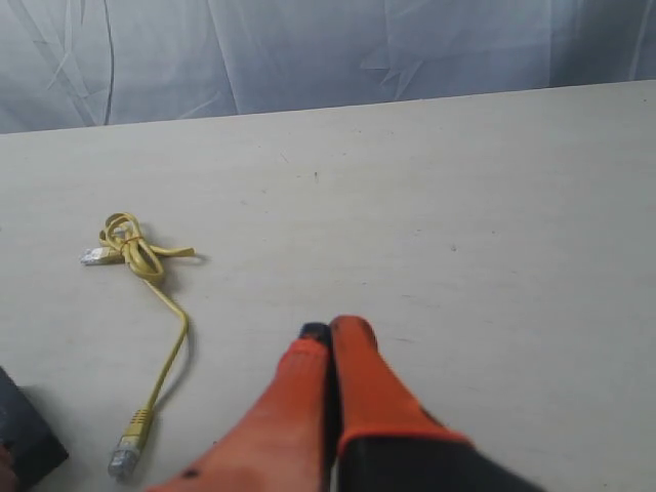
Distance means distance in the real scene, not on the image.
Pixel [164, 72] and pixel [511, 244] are 61.0 cm apart.
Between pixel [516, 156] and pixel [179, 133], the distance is 40.1 cm.
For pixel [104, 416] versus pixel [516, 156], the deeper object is pixel [516, 156].
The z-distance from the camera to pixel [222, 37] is 74.0 cm.
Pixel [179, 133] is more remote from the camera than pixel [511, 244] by 24.4 cm.
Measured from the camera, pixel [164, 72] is 78.7 cm away.
